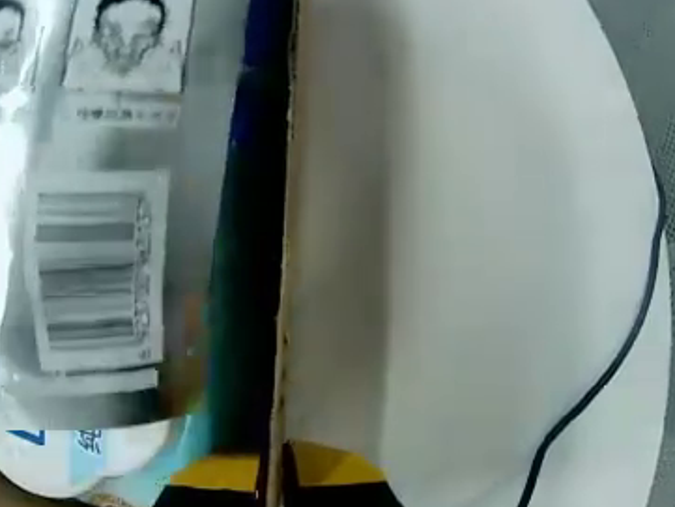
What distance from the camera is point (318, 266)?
14.8cm

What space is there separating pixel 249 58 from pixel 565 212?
0.471 ft

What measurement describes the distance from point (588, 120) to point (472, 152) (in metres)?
0.08

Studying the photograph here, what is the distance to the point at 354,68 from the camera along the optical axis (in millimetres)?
167

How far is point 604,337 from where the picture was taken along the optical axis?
0.482 feet

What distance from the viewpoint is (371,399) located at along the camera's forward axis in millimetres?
138

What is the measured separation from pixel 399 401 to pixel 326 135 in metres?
0.11

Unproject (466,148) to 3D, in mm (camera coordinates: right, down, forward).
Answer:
(57, -45, 161)

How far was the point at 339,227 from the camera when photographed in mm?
151

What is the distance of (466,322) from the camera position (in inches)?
5.74

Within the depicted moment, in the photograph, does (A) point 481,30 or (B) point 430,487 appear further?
(A) point 481,30

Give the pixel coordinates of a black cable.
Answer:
(597, 384)

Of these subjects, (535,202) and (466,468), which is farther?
(535,202)

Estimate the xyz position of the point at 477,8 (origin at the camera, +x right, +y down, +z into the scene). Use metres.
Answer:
(0.084, -0.135, 0.181)

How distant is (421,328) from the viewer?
0.14 meters

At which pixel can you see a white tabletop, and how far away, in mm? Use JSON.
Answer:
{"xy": [451, 191], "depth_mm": 156}

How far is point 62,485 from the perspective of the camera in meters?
0.07

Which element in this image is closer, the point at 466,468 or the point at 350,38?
the point at 466,468

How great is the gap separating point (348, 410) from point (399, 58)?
15.4cm

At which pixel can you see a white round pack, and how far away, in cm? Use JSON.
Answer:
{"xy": [68, 453], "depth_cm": 7.4}
